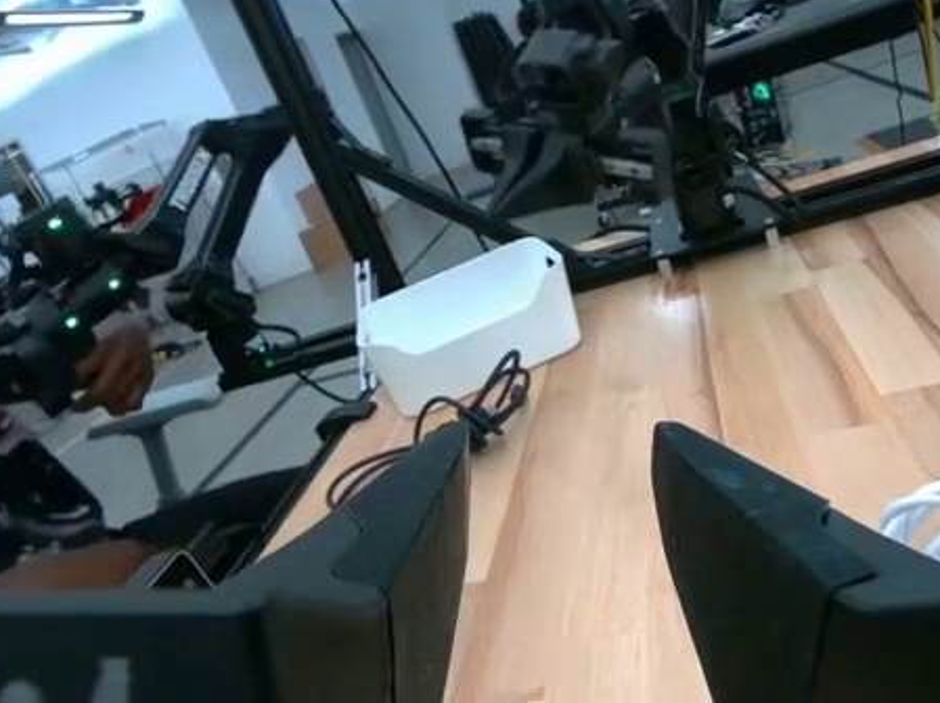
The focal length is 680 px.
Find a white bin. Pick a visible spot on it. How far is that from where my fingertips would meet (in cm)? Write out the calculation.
Where the fingertips would meet: at (570, 446), depth ≈ 10.9 cm
White bin: at (522, 323), depth ≈ 58.1 cm
Forward = object depth - fingertip depth = 58.1 - 10.9 = 47.2 cm
Right of the fingertips ≈ 0.5 cm
Down from the fingertips ≈ -2.5 cm
Distance = √(forward² + right² + down²) = √(47.2² + 0.5² + (-2.5)²) = 47.3 cm
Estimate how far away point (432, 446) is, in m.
0.094
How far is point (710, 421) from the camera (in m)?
0.440
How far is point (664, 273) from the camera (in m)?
0.687
